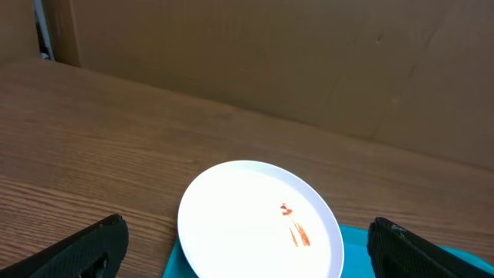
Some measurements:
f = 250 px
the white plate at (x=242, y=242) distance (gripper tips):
20 cm
